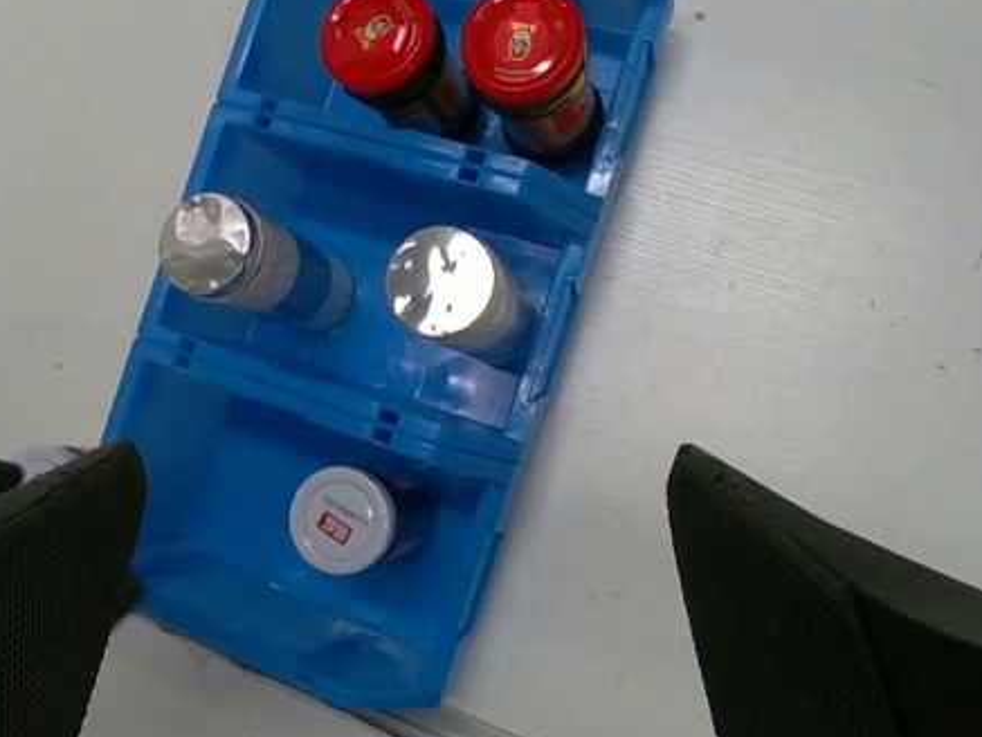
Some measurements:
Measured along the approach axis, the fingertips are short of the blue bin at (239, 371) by 23.7 centimeters.
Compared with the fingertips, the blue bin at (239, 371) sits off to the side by 11.3 centimeters to the left.
